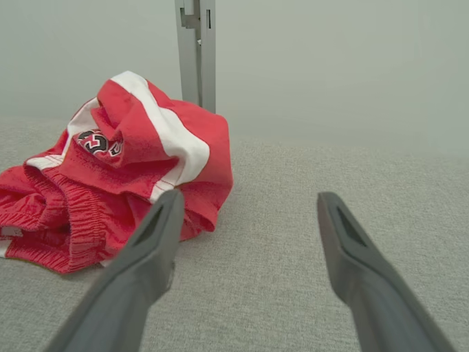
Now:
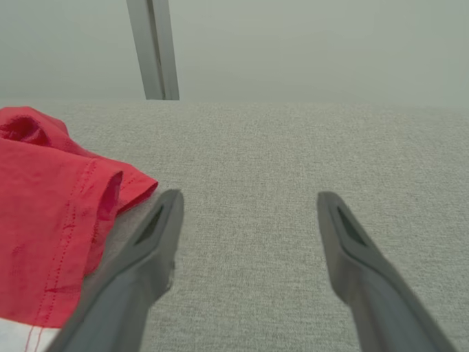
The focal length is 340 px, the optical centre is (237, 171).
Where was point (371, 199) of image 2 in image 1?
[403, 238]
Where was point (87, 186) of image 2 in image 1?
hidden
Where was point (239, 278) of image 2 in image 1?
[286, 298]
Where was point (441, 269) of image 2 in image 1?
[466, 306]
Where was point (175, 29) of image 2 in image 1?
[218, 67]
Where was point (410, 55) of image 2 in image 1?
[438, 105]
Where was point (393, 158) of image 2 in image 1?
[423, 203]
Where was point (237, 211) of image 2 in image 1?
[282, 239]
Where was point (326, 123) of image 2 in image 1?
[359, 165]
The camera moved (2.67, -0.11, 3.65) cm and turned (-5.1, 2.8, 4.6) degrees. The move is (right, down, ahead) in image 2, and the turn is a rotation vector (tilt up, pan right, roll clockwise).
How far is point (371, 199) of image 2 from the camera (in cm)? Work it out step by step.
Same point in image 1: (403, 238)
Lens distortion: small
Without the rotation = (403, 238) rotated by (5.1, -2.8, -4.6) degrees = (385, 194)
Shift in x = 385 - 371 = 14 px
Pixels from centre = 385 - 237 = 148 px
Depth = (focal length * move right - pixels from centre * move ahead) / shift = (340 * 2.67 - 148 * 3.65) / 14 = (907.8 - 540.2) / 14 = 367.6 / 14 = 26.3 cm
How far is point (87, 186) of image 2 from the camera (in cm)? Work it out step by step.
Same point in image 1: hidden, so can't triangulate
Depth by eye ~ 18.9 cm
